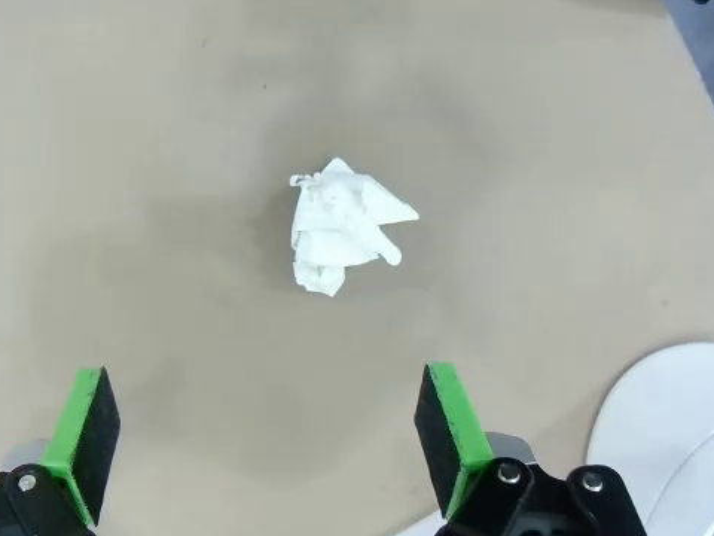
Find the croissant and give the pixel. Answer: The camera can't see the croissant from here.
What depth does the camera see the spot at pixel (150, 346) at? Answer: 293 mm.
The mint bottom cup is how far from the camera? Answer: I don't see any mint bottom cup in this image.
